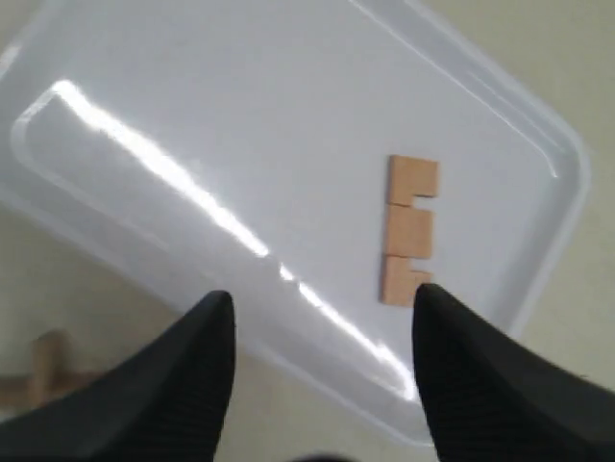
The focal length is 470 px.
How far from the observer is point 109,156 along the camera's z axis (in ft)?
0.689

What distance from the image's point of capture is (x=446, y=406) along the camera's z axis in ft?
0.317

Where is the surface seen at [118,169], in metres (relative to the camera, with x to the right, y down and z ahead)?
(-0.083, -0.019, 0.211)

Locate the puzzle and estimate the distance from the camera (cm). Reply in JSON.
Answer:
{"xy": [43, 370], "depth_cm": 19.7}

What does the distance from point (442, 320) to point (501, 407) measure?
0.027m

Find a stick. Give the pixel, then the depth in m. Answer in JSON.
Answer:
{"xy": [408, 232], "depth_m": 0.246}

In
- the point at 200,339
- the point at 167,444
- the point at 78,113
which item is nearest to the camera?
the point at 167,444

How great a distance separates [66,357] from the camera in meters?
0.200

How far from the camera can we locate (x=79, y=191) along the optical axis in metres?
0.205

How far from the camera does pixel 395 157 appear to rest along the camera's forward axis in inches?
9.69

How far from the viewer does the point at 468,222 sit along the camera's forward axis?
0.851 feet

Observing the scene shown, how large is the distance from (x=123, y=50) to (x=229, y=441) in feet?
0.601

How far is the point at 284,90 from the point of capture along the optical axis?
0.772ft

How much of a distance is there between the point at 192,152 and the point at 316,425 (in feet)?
0.469

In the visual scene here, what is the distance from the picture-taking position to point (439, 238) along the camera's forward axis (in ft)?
0.833

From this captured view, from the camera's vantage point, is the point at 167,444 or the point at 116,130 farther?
the point at 116,130

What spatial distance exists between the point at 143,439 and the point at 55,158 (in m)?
0.175

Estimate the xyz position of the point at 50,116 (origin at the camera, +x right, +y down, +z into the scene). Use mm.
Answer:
(-109, -41, 204)

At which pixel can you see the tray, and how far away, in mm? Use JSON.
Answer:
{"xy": [241, 115], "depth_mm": 228}

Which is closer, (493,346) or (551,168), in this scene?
(493,346)
